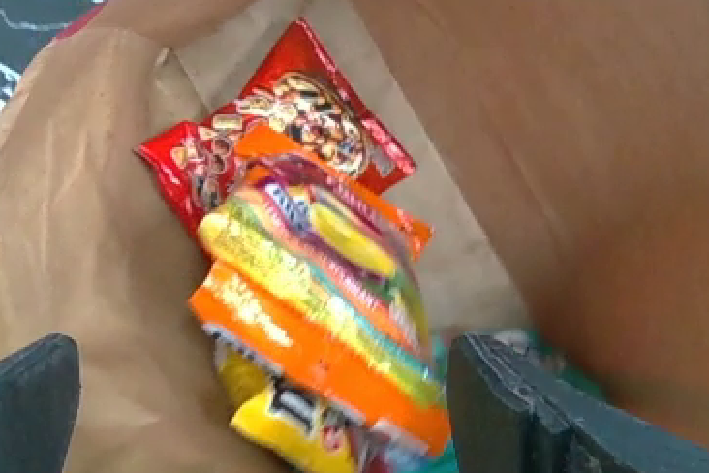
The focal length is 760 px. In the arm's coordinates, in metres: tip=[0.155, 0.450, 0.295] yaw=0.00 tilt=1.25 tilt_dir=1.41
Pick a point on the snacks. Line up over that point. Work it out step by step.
Snacks: at (314, 303)
Spot straight below the gripper: (85, 430)
Offset right in the picture ≈ 0.091 m
Offset up in the picture ≈ 0.057 m
Picture right, in the arm's axes = (cos(yaw), sin(yaw)) = (cos(0.00), sin(0.00)) = (1.000, 0.000)
Picture up, in the arm's axes = (-sin(yaw), cos(yaw)) = (0.000, 1.000)
Move = offset right × picture right + offset up × picture up = 0.091 × (1.000, 0.000) + 0.057 × (0.000, 1.000) = (0.091, 0.057) m
Goal = tip + move = (0.155, 0.450) + (0.091, 0.057) = (0.246, 0.507) m
Distance to move = √(0.091² + 0.057²) = 0.107 m
Already lined up (within 0.02 m)? 0.107 ≥ 0.02, so no
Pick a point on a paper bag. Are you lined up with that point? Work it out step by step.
Paper bag: at (653, 59)
Spot straight below the gripper: (85, 430)
Offset right in the picture ≈ 0.179 m
Offset up in the picture ≈ 0.137 m
Picture right, in the arm's axes = (cos(yaw), sin(yaw)) = (cos(0.00), sin(0.00)) = (1.000, 0.000)
Picture up, in the arm's axes = (-sin(yaw), cos(yaw)) = (0.000, 1.000)
Move = offset right × picture right + offset up × picture up = 0.179 × (1.000, 0.000) + 0.137 × (0.000, 1.000) = (0.179, 0.137) m
Goal = tip + move = (0.155, 0.450) + (0.179, 0.137) = (0.334, 0.587) m
Distance to move = √(0.179² + 0.137²) = 0.225 m
Lined up (within 0.02 m)? 0.225 ≥ 0.02, so no
